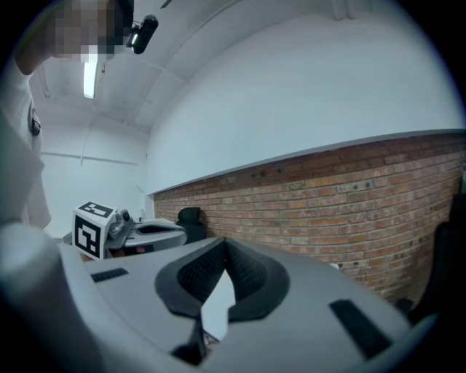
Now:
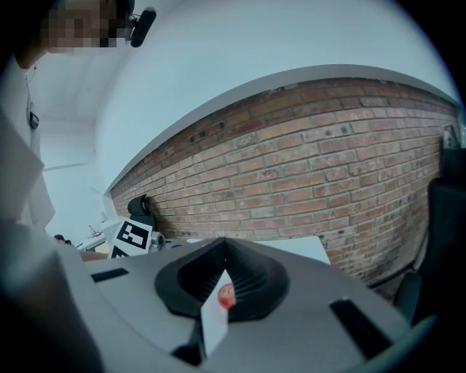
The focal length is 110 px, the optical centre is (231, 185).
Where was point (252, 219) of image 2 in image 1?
[291, 244]
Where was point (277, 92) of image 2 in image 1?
[324, 152]
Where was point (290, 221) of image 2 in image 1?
[319, 250]
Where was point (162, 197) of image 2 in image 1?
[214, 213]
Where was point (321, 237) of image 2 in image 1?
[340, 265]
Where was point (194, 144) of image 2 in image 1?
[254, 180]
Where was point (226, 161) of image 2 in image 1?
[278, 198]
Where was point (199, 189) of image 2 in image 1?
[252, 214]
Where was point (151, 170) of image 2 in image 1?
[209, 190]
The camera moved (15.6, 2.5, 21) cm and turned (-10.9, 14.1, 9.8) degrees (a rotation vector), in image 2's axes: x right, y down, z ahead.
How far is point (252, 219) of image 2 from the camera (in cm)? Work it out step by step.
Match in image 1: (291, 244)
Lens distortion: too large to triangulate
Depth ≈ 52.4 cm
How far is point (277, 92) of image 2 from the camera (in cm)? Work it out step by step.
Match in image 1: (324, 152)
Lens distortion: too large to triangulate
Depth ≈ 36.7 cm
